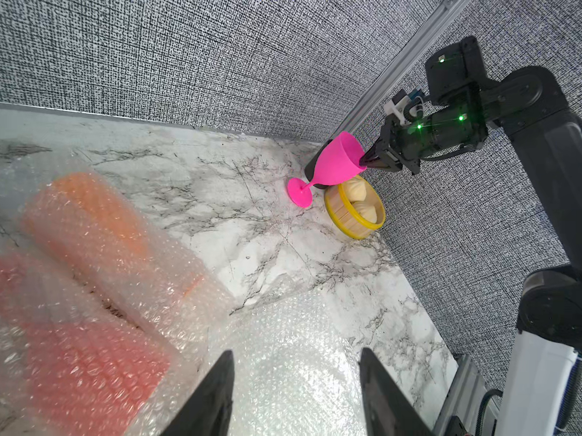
Input: how far to the bubble wrap at (x=31, y=342) from the fingertips
(1) 57.5 cm (2) 22.1 cm (3) 35.7 cm (4) 92.7 cm
Output: 2
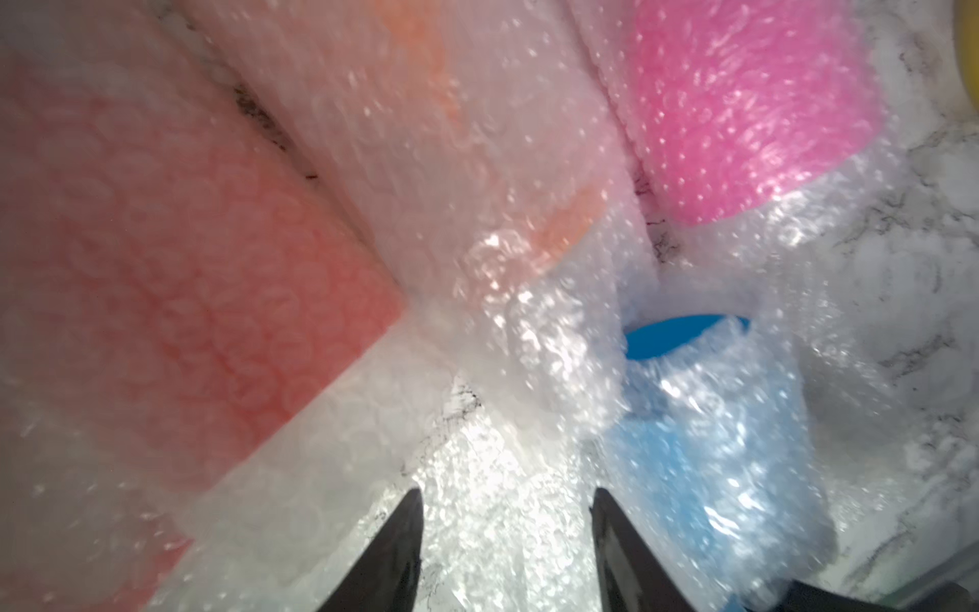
Input: how far to the bubble wrap at (x=742, y=85) from the fingertips
(1) 3.3 cm (2) 15.8 cm (3) 7.2 cm
Output: 2
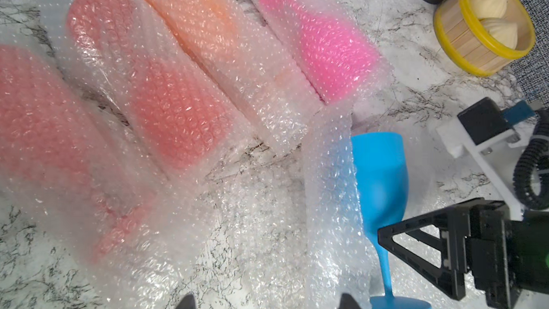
Input: how far to the bubble wrap at (x=249, y=63) from the fingertips
(1) 22.6 cm (2) 33.5 cm
Output: 1
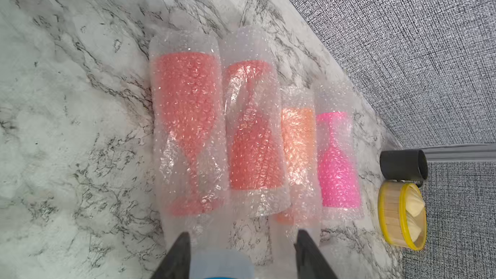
Input: how far to the bubble wrap at (x=191, y=179) from the fingertips
(1) 8.7 cm (2) 18.0 cm
Output: 2
